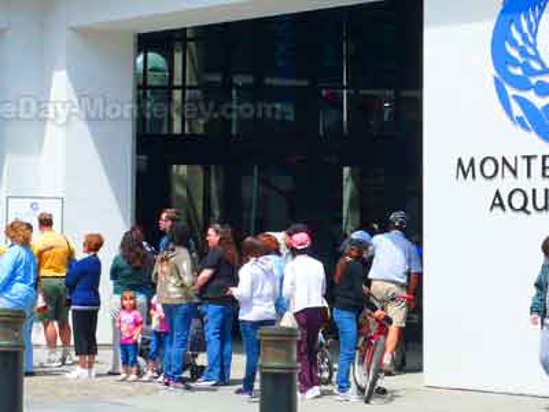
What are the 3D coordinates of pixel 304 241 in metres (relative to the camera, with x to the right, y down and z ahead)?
(0.28, 0.33, 15.70)

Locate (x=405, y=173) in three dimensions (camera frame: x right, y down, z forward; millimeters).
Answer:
(1865, -459, 23928)

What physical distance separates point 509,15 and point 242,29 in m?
8.32

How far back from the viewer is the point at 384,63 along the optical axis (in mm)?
23889

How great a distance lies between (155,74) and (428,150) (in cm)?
812

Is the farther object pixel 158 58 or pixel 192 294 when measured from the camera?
pixel 158 58

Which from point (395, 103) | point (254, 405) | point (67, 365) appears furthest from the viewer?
point (395, 103)

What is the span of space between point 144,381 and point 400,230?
10.8ft

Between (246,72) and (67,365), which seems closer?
(67,365)

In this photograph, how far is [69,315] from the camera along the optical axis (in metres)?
20.1

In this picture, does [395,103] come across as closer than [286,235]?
No

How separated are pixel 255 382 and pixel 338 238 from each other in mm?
7267

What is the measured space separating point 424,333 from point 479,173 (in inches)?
67.7

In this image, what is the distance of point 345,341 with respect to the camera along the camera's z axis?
1569cm

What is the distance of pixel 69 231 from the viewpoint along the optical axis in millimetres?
21052

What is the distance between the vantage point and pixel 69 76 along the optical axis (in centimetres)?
2113

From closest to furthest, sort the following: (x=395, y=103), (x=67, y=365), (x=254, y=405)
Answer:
(x=254, y=405)
(x=67, y=365)
(x=395, y=103)

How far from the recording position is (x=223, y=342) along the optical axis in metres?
16.6

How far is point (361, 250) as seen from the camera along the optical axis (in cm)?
1575

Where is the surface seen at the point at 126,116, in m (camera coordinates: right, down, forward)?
(-1.90, -1.16, 21.55)

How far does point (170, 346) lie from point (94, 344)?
929 mm

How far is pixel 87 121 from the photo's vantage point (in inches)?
835

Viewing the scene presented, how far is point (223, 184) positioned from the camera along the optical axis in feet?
79.4
